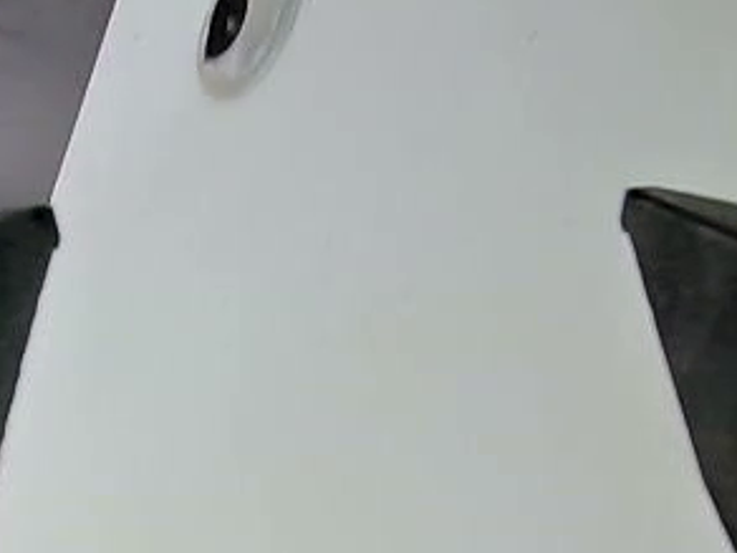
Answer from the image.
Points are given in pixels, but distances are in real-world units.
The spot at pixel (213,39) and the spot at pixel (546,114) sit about 6 inches from each other.
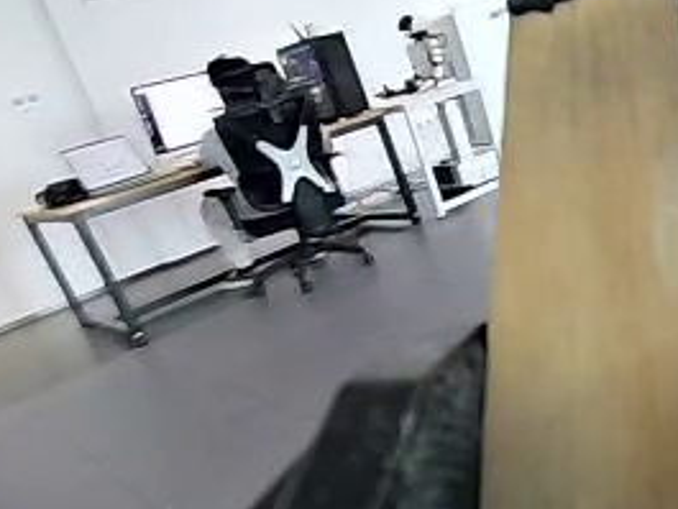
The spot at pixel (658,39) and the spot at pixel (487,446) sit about 2 inches from each other.
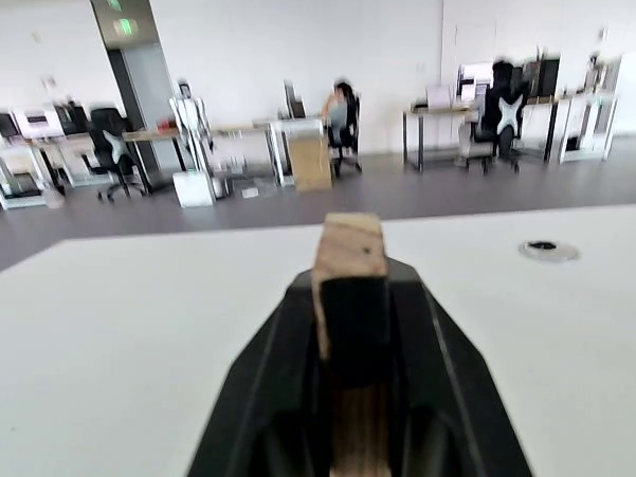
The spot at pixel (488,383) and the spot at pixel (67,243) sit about 24 inches from each other.
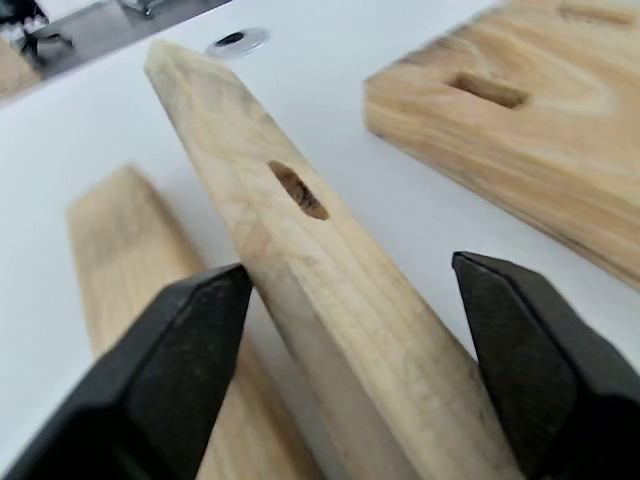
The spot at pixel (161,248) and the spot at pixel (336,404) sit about 4 inches from each other.
